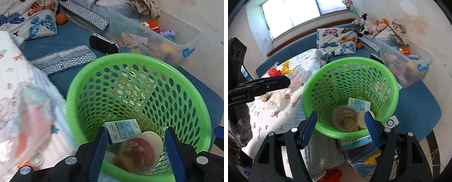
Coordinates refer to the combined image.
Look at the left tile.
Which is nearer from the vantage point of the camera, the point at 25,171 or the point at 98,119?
the point at 25,171

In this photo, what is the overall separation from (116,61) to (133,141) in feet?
0.60

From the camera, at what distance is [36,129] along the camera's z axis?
18.1cm

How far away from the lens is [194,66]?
82.1cm

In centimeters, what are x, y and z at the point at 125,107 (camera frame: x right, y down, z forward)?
(3.8, 5.0, 46.0)

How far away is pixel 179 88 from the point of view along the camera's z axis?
0.34 meters

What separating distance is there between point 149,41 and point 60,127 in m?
0.55

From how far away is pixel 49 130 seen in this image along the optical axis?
0.666 ft

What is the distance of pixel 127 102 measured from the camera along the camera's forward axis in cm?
44.3

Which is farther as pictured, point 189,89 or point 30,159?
point 189,89

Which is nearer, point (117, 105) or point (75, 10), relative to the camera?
point (117, 105)

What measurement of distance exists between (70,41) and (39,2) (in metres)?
0.41

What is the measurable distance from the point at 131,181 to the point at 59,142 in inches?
4.31

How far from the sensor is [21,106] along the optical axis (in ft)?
0.64

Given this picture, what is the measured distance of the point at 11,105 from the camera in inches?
7.44

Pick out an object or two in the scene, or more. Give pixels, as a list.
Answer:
- crumpled clear bag [14, 121]

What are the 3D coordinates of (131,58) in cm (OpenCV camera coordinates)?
(4.3, -7.1, 34.6)

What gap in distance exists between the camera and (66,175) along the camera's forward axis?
6.9 cm
